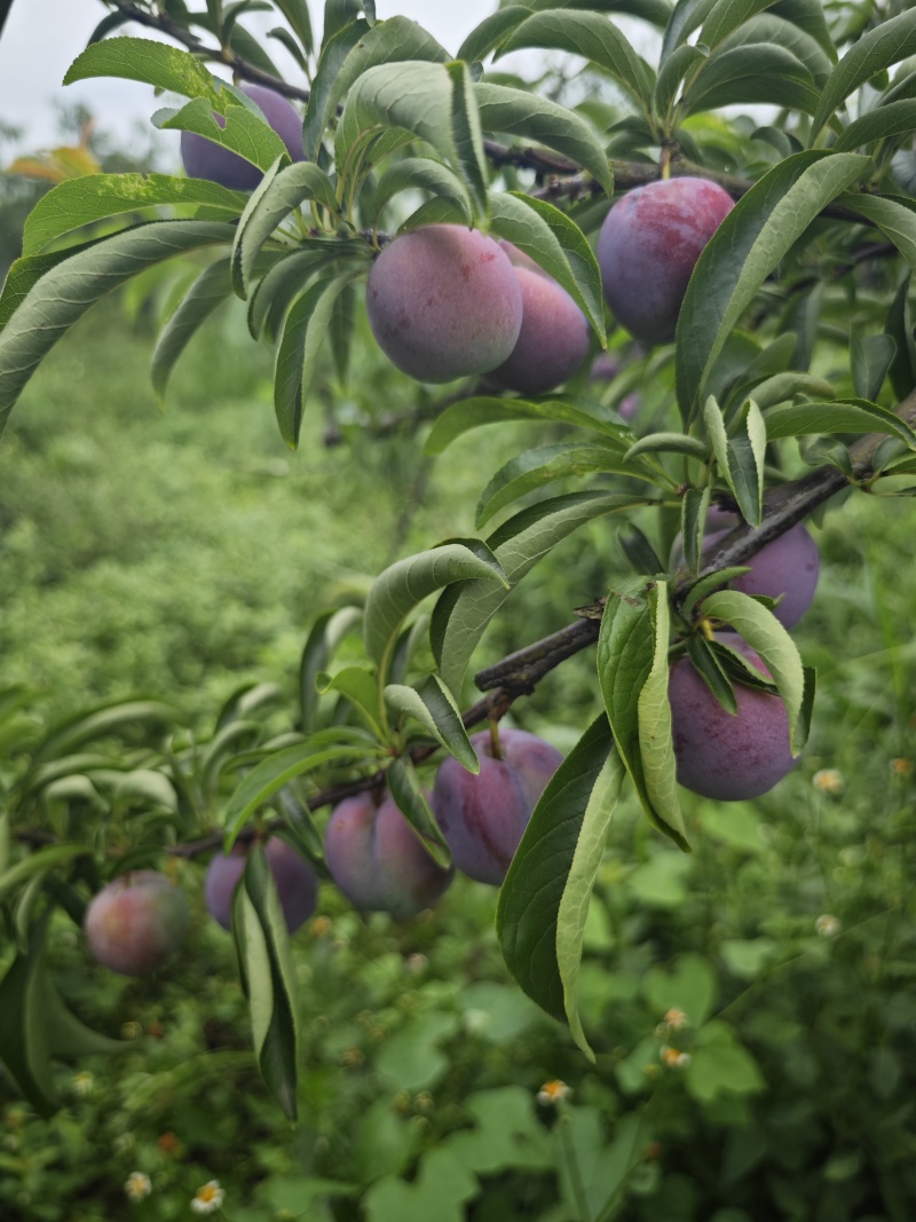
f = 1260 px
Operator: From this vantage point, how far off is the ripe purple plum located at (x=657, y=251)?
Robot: ~41.7 cm.
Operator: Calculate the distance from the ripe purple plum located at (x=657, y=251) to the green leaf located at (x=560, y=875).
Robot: ~20.7 cm.
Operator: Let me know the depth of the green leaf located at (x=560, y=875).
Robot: ~35.6 cm.
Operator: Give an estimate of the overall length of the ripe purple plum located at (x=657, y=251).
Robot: ~5.4 cm.
